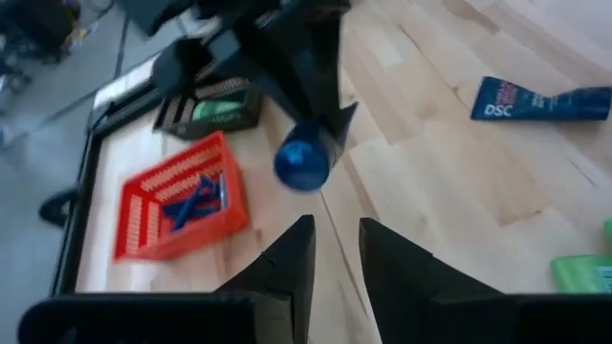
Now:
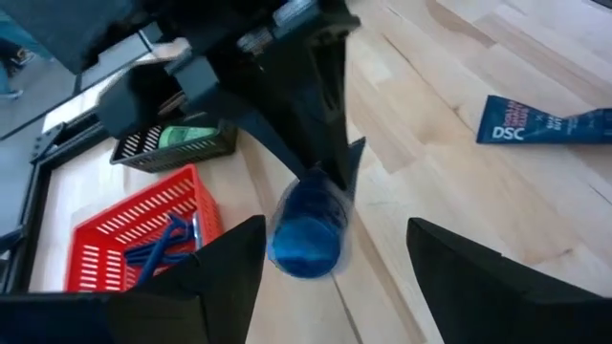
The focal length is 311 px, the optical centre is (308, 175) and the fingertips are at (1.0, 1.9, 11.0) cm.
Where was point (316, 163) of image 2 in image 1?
[313, 116]
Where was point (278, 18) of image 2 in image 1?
[282, 1]
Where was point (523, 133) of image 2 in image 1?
[511, 110]
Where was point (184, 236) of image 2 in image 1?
[211, 194]
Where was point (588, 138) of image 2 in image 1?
[567, 114]
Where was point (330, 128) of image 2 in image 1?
[322, 88]
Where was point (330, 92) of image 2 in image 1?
[322, 59]
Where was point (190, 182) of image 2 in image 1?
[219, 147]
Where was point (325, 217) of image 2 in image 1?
[316, 146]
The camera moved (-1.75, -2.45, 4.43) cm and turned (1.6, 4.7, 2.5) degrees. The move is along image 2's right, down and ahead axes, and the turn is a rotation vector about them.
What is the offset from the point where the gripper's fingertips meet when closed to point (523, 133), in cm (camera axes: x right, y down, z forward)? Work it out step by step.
Match in image 1: (511, 110)
Lens distortion: small
With the camera's turn undone = (511, 110) rotated by (-1.6, -4.7, -2.5) degrees = (473, 114)
Parallax in x = 473 - 523 = -50 px
Pixels from centre = 473 - 308 = 165 px
Depth = (focal length × move right - pixels from centre × move ahead) / parallax = (311 × (-1.75) - 165 × 4.43) / (-50) = (-544.25 - 730.95) / (-50) = -1275.2 / (-50) = 25.5 cm
Right of the camera ≈ 17.8 cm
Down from the camera ≈ -3.5 cm
Offset = (right, down, depth) - fingertips = (17.8, -3.5, 25.5) - (1.0, 1.9, 11.0) = (16.8, -5.4, 14.5) cm
If I closed now, would that point be between the fingertips? no
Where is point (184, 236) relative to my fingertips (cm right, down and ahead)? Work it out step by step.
Match in image 1: (211, 194)
Lens distortion: small
With the camera's turn undone = (211, 194) rotated by (-1.6, -4.7, -2.5) degrees = (183, 208)
Parallax in y = 208 - 236 = -28 px
Pixels from centre = 208 - 175 = 33 px
Depth = (focal length × move down - pixels from centre × move ahead) / parallax = (311 × (-2.45) - 33 × 4.43) / (-28) = (-761.95 - 146.19) / (-28) = -908.14 / (-28) = 32.4 cm
Right of the camera ≈ -13.1 cm
Down from the camera ≈ 6.5 cm
Offset = (right, down, depth) - fingertips = (-13.1, 6.5, 32.4) - (1.0, 1.9, 11.0) = (-14.1, 4.6, 21.4) cm
If I closed now, would that point be between the fingertips? no
